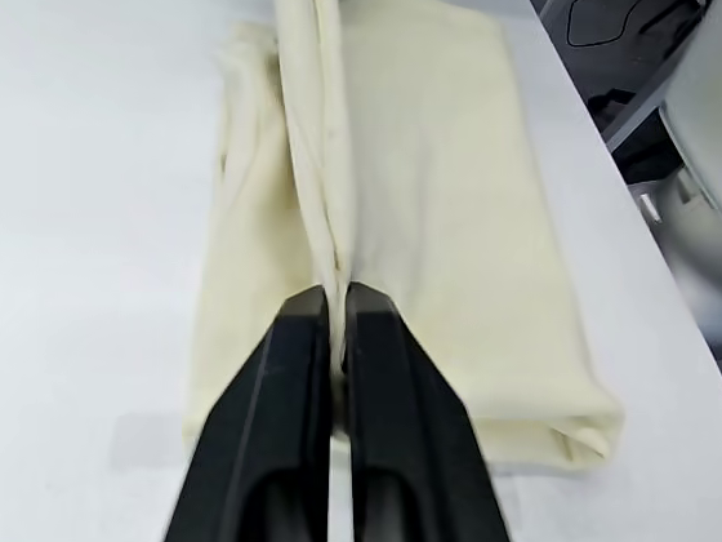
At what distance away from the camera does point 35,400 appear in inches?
5.85

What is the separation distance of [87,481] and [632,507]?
8.26 inches

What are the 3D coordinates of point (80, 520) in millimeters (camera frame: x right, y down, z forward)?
(-97, 86, 132)

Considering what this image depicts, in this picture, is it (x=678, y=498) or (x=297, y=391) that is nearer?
(x=297, y=391)

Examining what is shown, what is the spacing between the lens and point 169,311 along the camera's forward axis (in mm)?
171

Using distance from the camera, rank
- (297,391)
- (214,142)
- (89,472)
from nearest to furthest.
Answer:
(297,391) < (89,472) < (214,142)

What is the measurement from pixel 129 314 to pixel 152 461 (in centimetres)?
6.2

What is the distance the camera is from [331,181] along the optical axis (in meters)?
0.095

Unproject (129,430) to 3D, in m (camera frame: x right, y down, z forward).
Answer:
(-0.088, 0.061, 0.148)

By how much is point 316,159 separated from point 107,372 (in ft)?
0.417

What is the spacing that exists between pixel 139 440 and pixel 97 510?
0.081 ft

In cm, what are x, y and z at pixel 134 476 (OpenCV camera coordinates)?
(-8.3, 7.5, 14.1)

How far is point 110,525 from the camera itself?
5.24 inches

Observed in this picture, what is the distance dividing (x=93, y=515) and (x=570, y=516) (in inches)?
6.93

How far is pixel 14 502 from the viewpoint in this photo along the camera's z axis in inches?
5.18

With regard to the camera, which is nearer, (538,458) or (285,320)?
(285,320)

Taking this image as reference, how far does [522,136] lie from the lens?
23.8 cm

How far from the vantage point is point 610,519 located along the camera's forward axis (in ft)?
0.488

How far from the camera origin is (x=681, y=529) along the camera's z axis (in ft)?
0.493

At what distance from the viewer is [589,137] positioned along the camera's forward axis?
0.917 ft

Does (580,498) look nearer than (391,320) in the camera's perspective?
No

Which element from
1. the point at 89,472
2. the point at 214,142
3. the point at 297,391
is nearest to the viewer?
the point at 297,391
